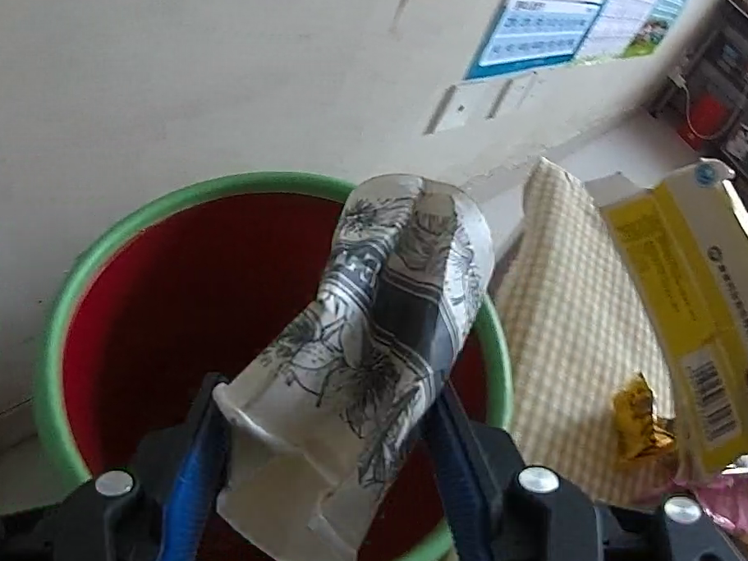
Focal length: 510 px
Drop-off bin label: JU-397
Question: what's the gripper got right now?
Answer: A crumpled paper cup with a floral print

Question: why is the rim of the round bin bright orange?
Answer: The rim isn't orange, it's green.

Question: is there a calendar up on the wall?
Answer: Yes, near the top

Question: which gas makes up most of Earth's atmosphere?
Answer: Nitrogen

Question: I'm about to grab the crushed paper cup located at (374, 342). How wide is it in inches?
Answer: It measures about 1.4 inches.

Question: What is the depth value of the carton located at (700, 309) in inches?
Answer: Around 5.9 inches.

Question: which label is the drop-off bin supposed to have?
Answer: The drop-off bin's label is JU-397.

